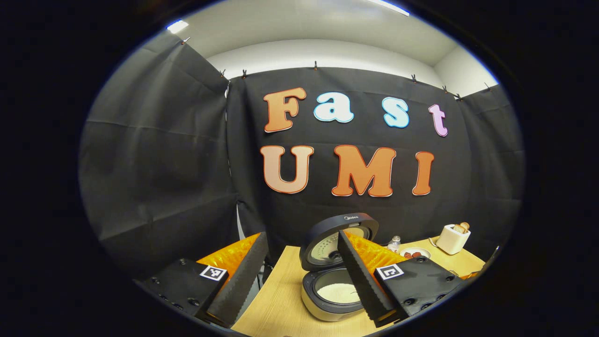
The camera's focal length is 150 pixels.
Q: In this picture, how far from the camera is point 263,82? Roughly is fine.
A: 87 centimeters
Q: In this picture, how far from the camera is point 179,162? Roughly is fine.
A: 52 centimeters
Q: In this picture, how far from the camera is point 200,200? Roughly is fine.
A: 62 centimeters
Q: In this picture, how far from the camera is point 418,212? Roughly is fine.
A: 71 centimeters
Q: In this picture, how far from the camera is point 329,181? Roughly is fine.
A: 82 centimeters
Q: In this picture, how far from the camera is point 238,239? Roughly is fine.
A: 90 centimeters
